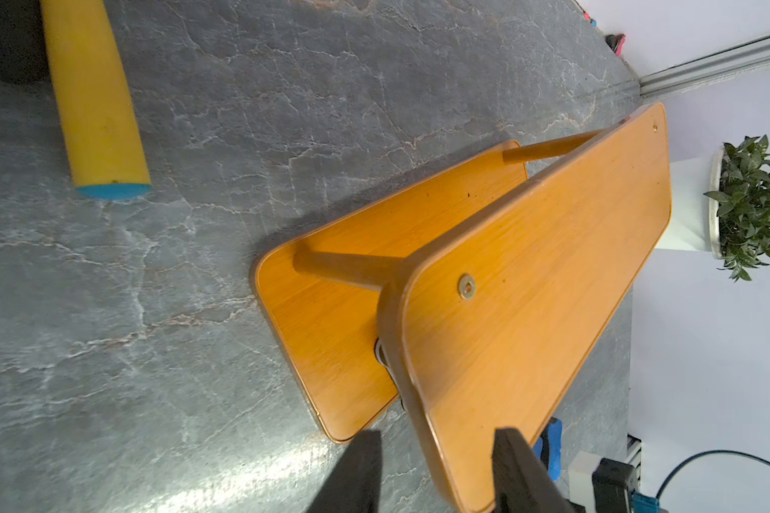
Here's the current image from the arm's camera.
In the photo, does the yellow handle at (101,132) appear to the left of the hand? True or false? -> true
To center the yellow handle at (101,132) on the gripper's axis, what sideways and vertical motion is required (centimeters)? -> left by 13.5; up by 6.8
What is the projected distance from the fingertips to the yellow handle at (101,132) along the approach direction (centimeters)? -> 8.2
